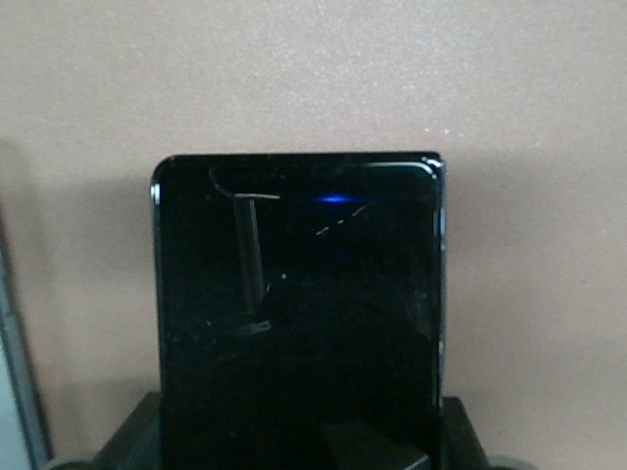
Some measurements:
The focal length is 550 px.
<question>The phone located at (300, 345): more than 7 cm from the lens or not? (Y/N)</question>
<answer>Y.</answer>
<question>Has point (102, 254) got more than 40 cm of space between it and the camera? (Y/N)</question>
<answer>N.</answer>
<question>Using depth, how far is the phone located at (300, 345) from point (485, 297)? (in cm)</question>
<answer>6.6 cm.</answer>
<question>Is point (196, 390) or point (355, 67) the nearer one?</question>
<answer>Point (196, 390).</answer>
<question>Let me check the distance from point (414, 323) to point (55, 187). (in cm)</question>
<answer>11.4 cm.</answer>
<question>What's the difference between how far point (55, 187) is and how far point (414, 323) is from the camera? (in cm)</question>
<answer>3.8 cm.</answer>
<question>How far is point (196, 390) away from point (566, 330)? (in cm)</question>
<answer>11.2 cm.</answer>
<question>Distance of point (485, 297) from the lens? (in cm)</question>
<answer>16.6 cm.</answer>
